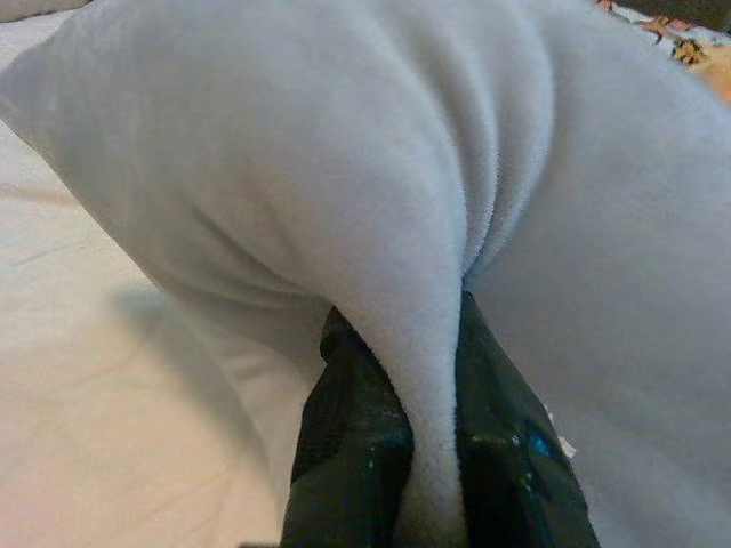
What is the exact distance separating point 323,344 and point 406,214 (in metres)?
0.023

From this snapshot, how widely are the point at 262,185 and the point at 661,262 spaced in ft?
0.272

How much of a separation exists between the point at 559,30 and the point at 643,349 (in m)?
0.078

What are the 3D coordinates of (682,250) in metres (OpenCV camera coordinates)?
(0.066, -0.006, 0.099)

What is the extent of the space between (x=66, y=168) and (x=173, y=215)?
0.245 feet

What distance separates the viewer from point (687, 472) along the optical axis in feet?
0.278

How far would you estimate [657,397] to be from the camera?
3.53 inches

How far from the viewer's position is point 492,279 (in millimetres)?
100

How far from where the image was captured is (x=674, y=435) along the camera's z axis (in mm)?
87

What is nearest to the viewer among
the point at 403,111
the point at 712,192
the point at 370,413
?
the point at 370,413

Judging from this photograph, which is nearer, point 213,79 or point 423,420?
point 423,420

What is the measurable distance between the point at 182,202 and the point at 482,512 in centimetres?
8.6

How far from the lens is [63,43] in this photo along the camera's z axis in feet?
0.518

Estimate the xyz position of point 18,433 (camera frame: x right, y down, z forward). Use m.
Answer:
(-0.208, 0.092, 0.278)

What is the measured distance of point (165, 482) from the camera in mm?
260

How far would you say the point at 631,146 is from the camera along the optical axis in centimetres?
10.7

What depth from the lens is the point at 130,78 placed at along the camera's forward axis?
119 mm

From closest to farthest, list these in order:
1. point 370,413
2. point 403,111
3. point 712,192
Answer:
point 370,413 < point 403,111 < point 712,192

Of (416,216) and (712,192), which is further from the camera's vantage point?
(712,192)

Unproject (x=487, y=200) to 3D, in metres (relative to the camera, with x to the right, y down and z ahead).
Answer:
(0.023, -0.015, 0.090)

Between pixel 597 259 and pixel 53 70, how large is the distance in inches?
7.08

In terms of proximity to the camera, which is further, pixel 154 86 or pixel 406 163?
pixel 154 86

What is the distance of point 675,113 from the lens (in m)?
0.110
